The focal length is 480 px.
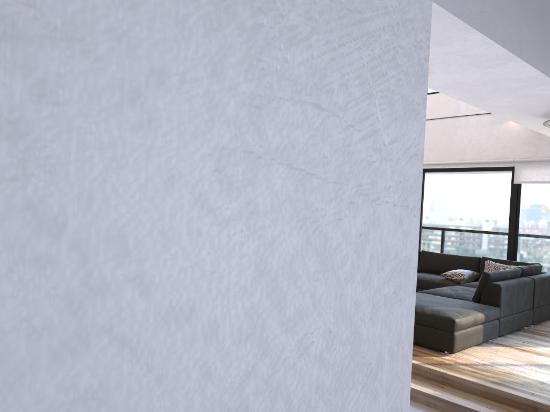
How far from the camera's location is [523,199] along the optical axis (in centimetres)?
700

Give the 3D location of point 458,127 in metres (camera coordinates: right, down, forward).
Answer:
(2.95, -1.39, 7.67)

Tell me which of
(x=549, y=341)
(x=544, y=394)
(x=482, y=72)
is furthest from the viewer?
(x=549, y=341)

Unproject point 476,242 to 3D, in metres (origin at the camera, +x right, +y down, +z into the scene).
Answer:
(3.17, 0.45, 7.49)

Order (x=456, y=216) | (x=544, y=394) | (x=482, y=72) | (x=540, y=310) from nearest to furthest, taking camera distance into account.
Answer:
1. (x=482, y=72)
2. (x=544, y=394)
3. (x=540, y=310)
4. (x=456, y=216)

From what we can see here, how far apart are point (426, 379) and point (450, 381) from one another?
210 millimetres

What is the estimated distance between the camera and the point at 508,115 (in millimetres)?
3551

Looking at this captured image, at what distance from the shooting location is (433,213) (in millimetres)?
8045

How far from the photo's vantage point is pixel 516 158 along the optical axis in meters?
7.01

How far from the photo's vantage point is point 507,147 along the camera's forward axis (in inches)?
280

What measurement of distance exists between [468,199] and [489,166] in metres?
0.63

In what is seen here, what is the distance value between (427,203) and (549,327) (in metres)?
2.95

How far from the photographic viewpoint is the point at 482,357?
4.35 metres

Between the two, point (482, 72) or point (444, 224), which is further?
point (444, 224)

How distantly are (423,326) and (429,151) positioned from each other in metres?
4.27

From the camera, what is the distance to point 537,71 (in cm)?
245

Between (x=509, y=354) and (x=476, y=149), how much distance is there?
3.89 m

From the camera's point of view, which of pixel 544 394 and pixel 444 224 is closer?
pixel 544 394

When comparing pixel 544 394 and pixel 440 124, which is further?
pixel 440 124

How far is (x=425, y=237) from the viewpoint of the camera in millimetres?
8139

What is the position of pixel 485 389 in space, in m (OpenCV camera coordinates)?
(1.61, 1.34, 3.63)

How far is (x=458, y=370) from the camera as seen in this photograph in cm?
394

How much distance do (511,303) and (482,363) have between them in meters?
1.33
